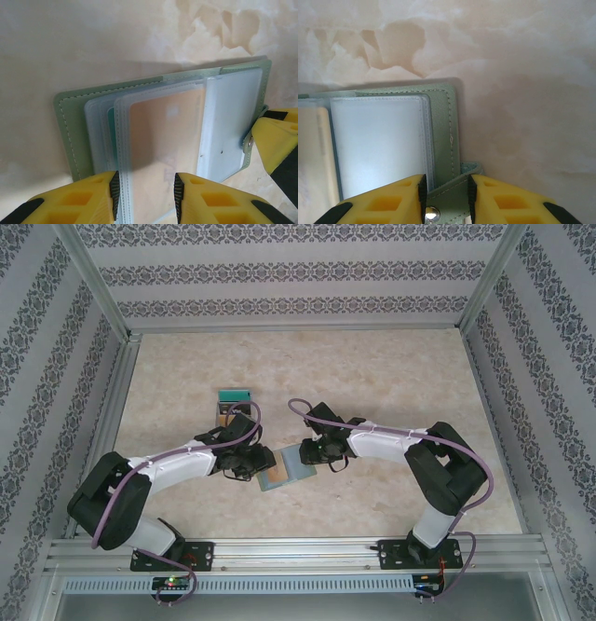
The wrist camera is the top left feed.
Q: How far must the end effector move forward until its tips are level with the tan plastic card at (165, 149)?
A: roughly 0.022 metres
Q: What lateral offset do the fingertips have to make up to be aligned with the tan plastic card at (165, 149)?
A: 0.011 metres right
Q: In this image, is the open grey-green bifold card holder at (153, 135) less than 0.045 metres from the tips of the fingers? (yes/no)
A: yes
